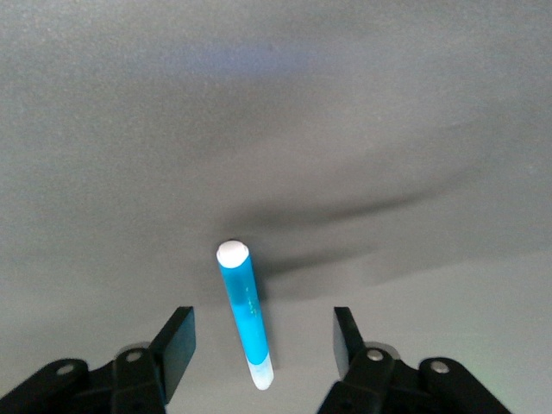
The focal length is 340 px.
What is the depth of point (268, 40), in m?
0.109
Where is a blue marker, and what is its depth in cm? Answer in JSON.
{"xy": [243, 310], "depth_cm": 17.7}
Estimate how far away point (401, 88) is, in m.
0.120
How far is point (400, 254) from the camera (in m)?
0.170
